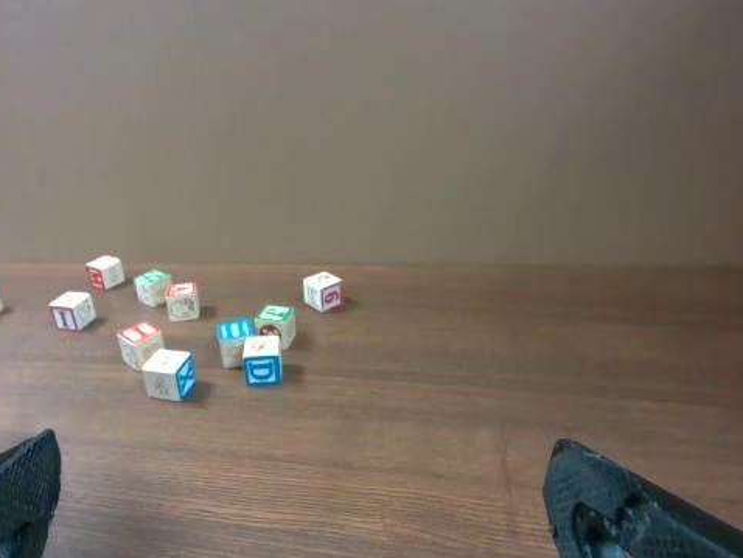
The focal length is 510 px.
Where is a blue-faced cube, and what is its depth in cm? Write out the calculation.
Location: (237, 328)
Edge pixels: (236, 319), (236, 367)
Size in pixels = 367 - 319 = 48 px
Physical size: about 4.2 cm
Distance from the camera = focal length * physical size / size in pixels = 510 * 4.2 / 48 = 44.6 cm
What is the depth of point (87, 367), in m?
0.46
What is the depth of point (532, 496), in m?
0.30
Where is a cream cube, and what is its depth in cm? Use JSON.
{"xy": [75, 313], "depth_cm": 51.6}
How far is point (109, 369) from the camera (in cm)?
45.4
